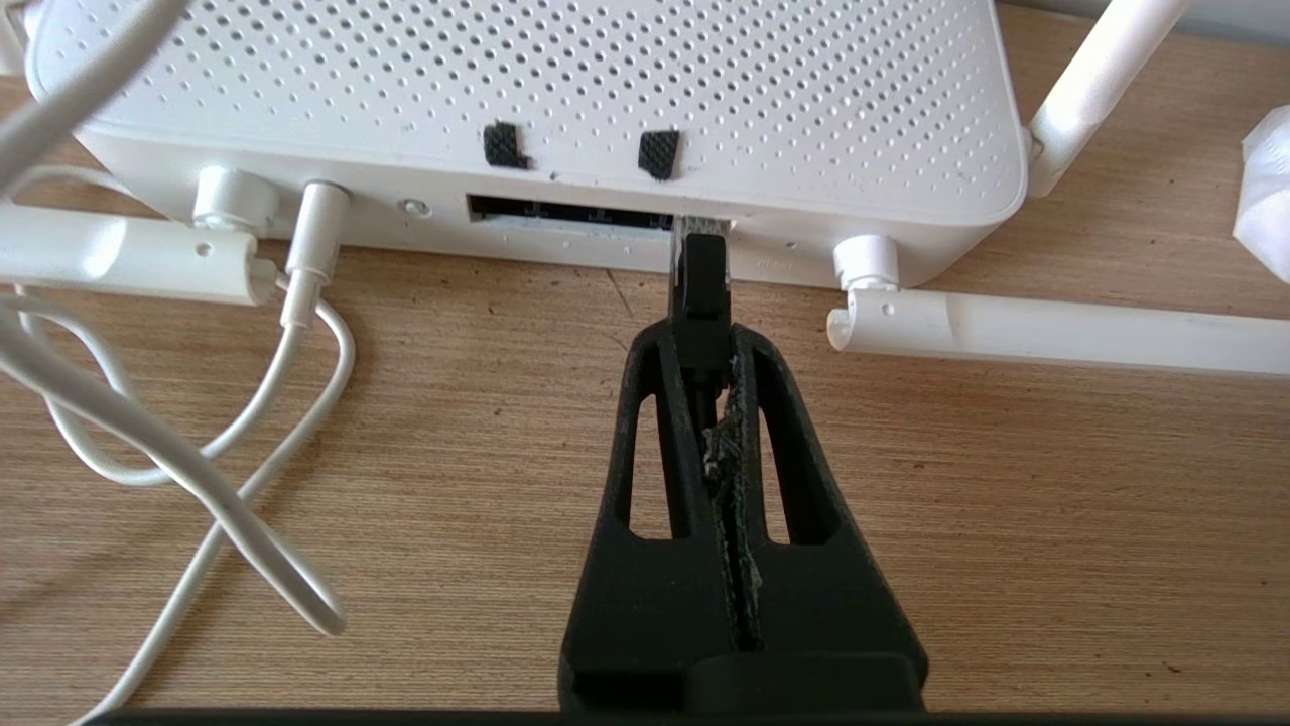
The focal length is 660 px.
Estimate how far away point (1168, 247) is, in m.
0.206
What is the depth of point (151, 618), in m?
0.132
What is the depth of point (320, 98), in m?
0.136
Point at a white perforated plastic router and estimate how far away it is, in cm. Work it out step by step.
Position in the image: (834, 99)
Edge pixels: (85, 143), (1027, 143)
Apparent size = 1027 − 85 = 942 px
Actual size ≈ 21.2 cm
Distance from the camera = focal length × actual size ÷ apparent size = 660 × 21.2 ÷ 942 = 14.9 cm
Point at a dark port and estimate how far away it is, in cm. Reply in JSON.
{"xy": [490, 208], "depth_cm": 15.4}
